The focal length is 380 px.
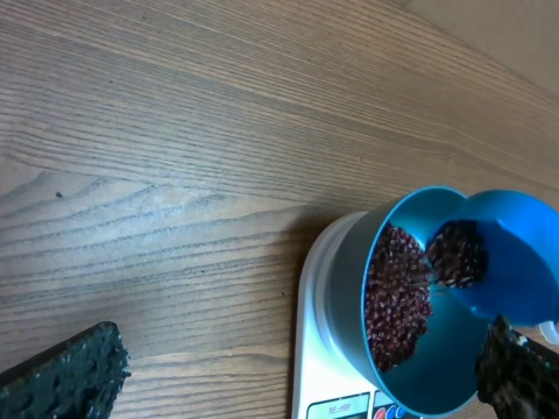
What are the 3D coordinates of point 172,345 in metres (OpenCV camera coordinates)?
(-0.074, 0.095, 0.272)

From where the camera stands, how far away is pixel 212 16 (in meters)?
0.314

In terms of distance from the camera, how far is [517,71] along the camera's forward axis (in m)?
0.565

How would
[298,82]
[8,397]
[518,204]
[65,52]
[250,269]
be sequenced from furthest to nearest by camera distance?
1. [298,82]
2. [250,269]
3. [65,52]
4. [518,204]
5. [8,397]

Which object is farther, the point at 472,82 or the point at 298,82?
the point at 472,82

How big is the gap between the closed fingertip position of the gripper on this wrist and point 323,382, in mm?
239

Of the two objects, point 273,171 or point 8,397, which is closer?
point 8,397

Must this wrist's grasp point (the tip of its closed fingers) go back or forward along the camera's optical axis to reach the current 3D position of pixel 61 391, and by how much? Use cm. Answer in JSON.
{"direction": "back", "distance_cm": 1.8}

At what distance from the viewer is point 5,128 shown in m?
0.238

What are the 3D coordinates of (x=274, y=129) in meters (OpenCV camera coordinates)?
(-0.004, -0.070, 0.332)

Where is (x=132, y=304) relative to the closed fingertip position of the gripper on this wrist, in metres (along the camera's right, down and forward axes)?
(-0.105, 0.030, 0.167)

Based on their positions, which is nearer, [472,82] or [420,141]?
[420,141]

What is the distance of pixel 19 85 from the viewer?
24.4 cm

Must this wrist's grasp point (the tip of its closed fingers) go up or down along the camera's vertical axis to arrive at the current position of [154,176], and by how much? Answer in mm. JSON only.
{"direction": "up", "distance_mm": 58}

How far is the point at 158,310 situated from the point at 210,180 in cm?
10.1

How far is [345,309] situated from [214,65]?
8.47 inches

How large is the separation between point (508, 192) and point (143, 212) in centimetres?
24.4

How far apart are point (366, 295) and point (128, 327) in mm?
169

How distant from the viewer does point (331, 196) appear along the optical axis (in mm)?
356

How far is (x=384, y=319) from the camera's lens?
296 millimetres

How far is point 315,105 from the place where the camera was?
0.358 meters

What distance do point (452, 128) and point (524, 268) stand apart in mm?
294

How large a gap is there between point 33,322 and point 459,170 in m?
0.455

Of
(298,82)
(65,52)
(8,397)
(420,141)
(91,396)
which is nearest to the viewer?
(8,397)

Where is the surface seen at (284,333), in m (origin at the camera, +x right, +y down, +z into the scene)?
(0.005, 0.104, 0.317)

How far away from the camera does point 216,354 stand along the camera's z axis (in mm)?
287

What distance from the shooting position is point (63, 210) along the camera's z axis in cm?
24.8
